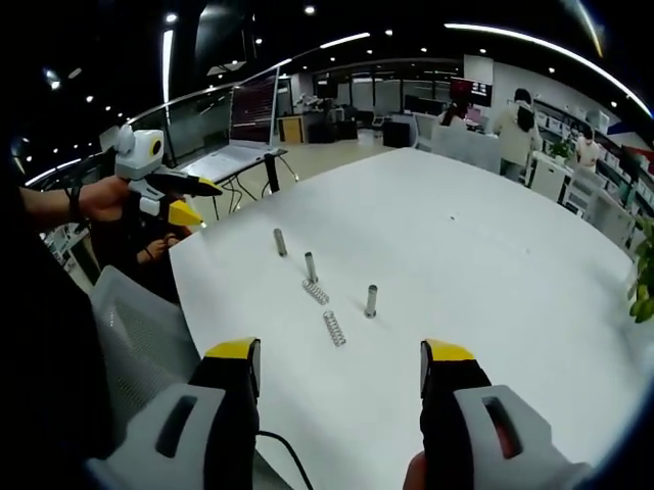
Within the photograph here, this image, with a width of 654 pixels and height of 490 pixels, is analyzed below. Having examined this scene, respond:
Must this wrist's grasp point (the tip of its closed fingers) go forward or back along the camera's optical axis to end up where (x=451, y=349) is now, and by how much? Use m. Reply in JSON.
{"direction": "back", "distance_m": 0.042}

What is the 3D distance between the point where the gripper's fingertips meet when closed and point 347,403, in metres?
0.139

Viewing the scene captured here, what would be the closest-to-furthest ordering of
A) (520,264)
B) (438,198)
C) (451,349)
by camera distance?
1. (451,349)
2. (520,264)
3. (438,198)

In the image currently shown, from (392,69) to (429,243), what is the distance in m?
5.851

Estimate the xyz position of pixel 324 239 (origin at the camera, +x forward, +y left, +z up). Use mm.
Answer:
(448, 23, 21)

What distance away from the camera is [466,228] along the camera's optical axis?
1.472 feet

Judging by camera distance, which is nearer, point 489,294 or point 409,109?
point 489,294

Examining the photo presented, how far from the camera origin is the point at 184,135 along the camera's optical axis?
4.095 m

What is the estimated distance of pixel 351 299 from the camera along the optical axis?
325 mm

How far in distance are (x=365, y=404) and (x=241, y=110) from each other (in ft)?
2.720

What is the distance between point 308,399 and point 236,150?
2.319ft

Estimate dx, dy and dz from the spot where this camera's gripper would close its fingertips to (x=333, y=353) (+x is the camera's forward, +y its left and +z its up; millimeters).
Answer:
(131, 6, -73)

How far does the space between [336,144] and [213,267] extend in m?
4.743

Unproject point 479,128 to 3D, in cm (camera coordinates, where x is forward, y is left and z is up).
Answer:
(224.2, -208.5, 175.6)

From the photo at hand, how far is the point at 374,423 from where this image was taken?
0.590ft

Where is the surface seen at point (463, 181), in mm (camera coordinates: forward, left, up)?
(684, -482, 257)

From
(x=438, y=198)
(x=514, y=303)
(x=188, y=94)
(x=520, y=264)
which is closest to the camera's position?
(x=514, y=303)

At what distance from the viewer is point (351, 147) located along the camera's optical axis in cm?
416.0

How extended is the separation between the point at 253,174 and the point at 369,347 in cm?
361.9

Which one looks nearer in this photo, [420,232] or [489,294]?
[489,294]

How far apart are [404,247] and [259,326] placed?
30.0cm

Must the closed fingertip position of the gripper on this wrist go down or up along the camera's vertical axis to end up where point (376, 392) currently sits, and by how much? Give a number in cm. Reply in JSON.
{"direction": "down", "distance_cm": 10.6}

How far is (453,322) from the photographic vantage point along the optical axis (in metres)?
0.271

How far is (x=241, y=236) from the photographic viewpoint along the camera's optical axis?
0.485 metres

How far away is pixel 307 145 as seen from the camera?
460.8 centimetres

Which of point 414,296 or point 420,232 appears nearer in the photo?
point 414,296

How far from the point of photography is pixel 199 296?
34.2 cm
